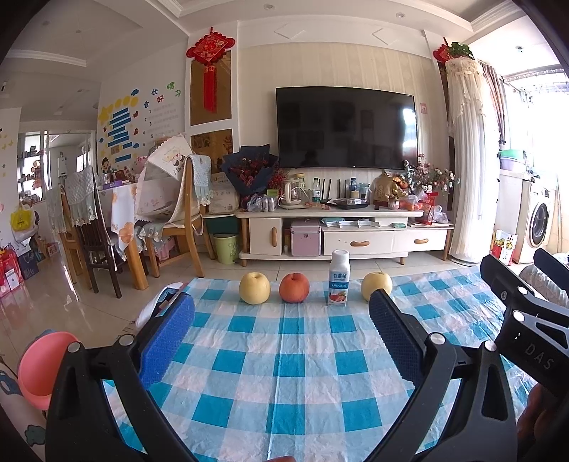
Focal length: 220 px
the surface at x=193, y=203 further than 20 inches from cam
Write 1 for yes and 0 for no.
1
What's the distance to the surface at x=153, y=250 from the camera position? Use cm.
152.8 centimetres
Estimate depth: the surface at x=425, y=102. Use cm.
141.6 centimetres
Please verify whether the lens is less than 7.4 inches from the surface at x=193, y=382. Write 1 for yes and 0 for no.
0
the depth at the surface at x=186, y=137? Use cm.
176.5 centimetres
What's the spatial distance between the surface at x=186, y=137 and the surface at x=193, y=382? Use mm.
2007 millimetres
